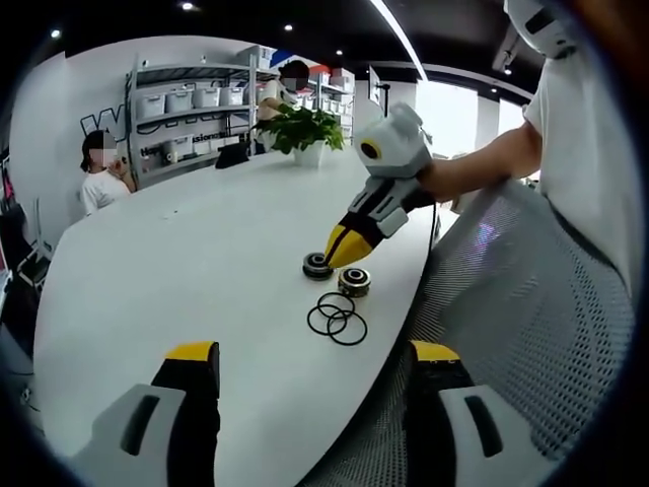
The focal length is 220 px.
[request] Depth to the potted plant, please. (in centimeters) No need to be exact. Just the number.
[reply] 83
